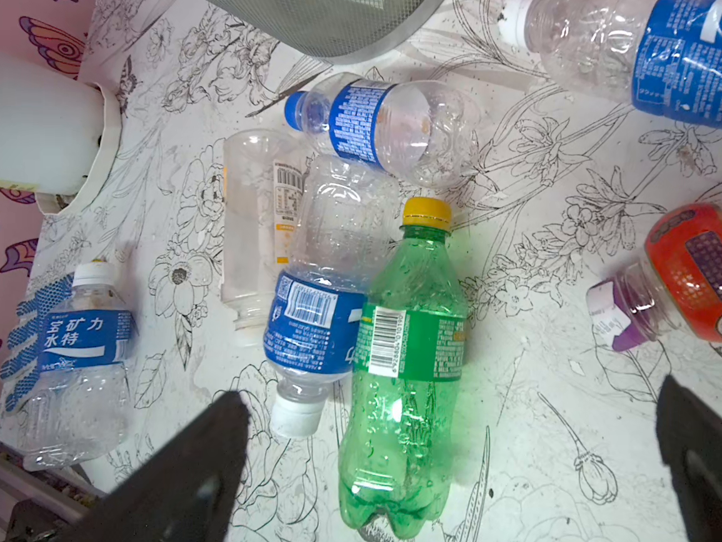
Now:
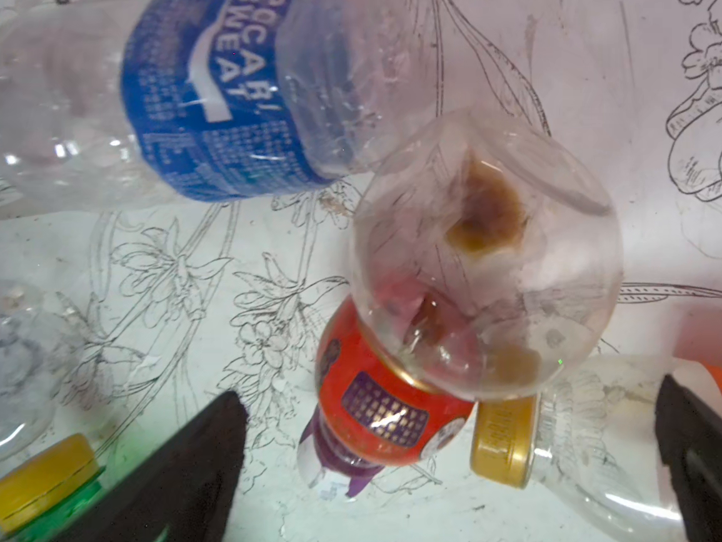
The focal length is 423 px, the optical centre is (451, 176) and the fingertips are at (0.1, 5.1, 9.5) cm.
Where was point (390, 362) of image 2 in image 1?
out of view
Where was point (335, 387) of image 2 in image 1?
[680, 236]
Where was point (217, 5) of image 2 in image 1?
out of view
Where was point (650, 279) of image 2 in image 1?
out of view
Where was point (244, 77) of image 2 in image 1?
out of view
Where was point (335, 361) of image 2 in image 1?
[683, 222]
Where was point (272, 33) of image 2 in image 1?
out of view
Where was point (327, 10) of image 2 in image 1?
out of view
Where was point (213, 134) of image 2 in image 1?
[698, 46]
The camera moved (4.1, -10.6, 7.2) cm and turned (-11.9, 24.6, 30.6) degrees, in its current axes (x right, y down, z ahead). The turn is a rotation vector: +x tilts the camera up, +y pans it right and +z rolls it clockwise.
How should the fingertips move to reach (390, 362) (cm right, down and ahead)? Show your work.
Same point in image 1: out of view, so can't triangulate
Depth: about 12.3 cm
Right of the camera: about -1.8 cm
Down from the camera: about 5.1 cm
Offset = (right, down, depth) - fingertips = (-1.8, 5.1, 12.3) - (0.1, 5.1, 9.5) = (-1.9, 0.0, 2.8) cm
Is that point where the fingertips would close? no
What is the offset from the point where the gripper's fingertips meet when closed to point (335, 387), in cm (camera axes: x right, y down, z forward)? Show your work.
Same point in image 1: (680, 236)
Lens distortion: small
With the camera's turn undone = (680, 236) rotated by (11.9, -24.6, -30.6) degrees = (465, 82)
Parallax in y = 82 - 387 = -305 px
Pixels from centre = 82 - 176 = -94 px
Depth = (focal length * move down - pixels from centre * move ahead) / parallax = (423 * (-10.6) - (-94) * 7.2) / (-305) = (-4483.8 - (-676.8)) / (-305) = -3807 / (-305) = 12.5 cm
Right of the camera: about -3.4 cm
Down from the camera: about 5.8 cm
Offset = (right, down, depth) - fingertips = (-3.4, 5.8, 12.5) - (0.1, 5.1, 9.5) = (-3.5, 0.7, 3.0) cm
Is that point where the fingertips would close? no
